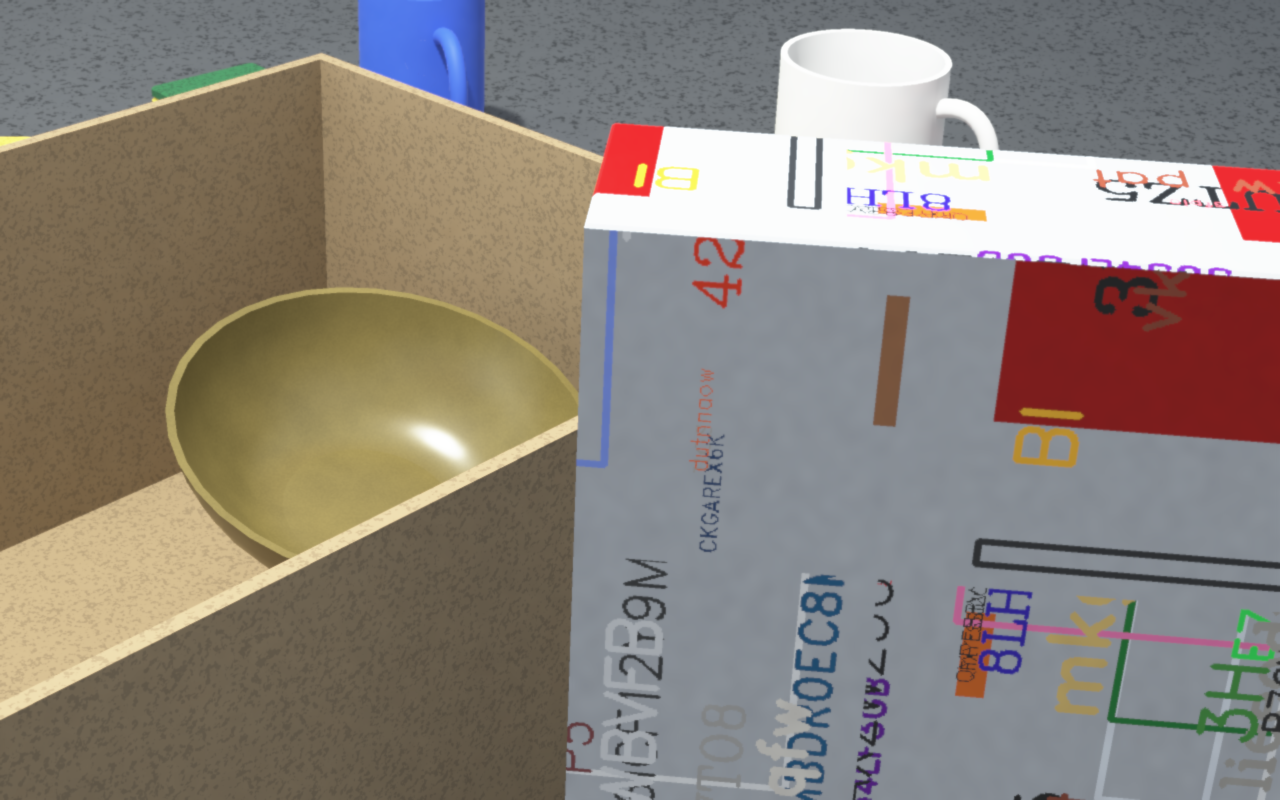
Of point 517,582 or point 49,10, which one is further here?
point 49,10

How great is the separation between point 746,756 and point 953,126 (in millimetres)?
907

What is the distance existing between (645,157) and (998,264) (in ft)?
0.275

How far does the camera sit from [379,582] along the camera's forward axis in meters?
0.569

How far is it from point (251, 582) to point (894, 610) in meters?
0.172

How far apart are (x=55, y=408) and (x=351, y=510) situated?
0.148 m

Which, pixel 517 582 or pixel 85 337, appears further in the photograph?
pixel 85 337

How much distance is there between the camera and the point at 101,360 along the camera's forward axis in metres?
0.854

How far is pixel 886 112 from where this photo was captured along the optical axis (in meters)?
1.102

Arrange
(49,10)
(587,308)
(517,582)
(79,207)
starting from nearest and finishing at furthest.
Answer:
(587,308) < (517,582) < (79,207) < (49,10)

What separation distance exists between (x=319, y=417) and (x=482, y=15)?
451mm

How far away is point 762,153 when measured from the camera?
0.462m

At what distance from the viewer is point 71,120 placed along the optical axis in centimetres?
127.8

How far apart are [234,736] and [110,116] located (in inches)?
13.90

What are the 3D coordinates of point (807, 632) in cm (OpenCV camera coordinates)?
(3.7, 5.2, 46.5)

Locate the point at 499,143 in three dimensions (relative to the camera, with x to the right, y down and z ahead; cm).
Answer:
(-5.6, -10.2, 83.2)

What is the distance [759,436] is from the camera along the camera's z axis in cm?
44.3

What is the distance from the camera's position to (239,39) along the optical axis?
4.670 ft

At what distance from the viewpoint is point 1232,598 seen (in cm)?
45.2

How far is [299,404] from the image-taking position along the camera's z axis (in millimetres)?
803

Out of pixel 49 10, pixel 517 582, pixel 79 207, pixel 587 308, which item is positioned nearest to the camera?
pixel 587 308

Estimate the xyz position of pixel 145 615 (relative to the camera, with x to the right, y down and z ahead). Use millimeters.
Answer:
(-191, 83, 813)

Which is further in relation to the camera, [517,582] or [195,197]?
[195,197]
